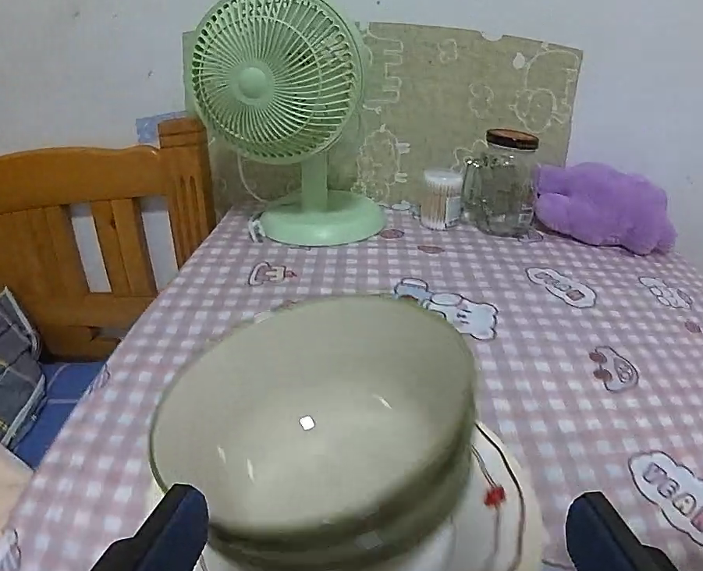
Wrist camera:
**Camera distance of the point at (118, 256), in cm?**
It's roughly 80.3 cm from the lens.

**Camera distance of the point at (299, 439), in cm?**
It's roughly 20.5 cm from the lens.

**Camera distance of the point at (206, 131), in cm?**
It's roughly 69.6 cm from the lens.

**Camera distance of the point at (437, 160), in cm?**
It's roughly 70.4 cm from the lens.

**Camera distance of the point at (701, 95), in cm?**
It's roughly 58.0 cm from the lens.

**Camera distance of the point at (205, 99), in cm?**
It's roughly 50.5 cm from the lens.

